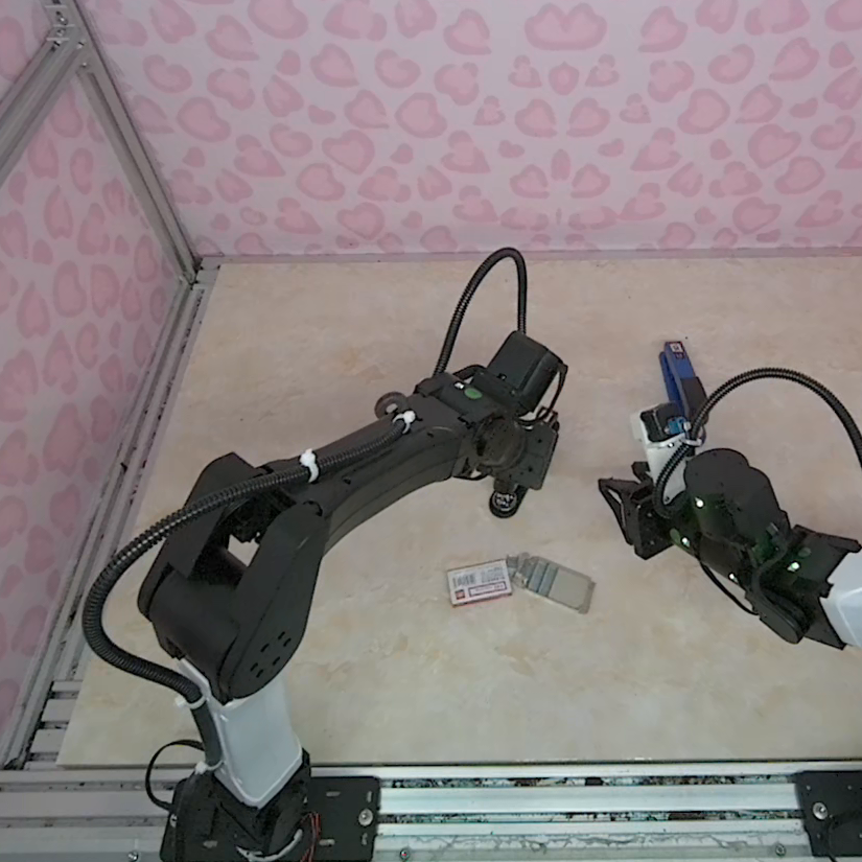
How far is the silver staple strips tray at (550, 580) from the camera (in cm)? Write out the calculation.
Edges: (506, 565), (595, 595)
Actual span ≈ 10.7 cm
Apparent span = √((595 - 506)² + (595 - 565)²) = 94 px
Focal length ≈ 780 px
Distance from the camera = focal length · actual span / apparent span = 780 · 10.7 / 94 = 88.8 cm
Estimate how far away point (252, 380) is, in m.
1.082
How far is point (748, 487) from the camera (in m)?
0.637
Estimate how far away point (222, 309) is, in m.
1.183
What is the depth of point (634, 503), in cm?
74.7
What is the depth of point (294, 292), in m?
1.195
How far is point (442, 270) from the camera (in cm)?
122.3
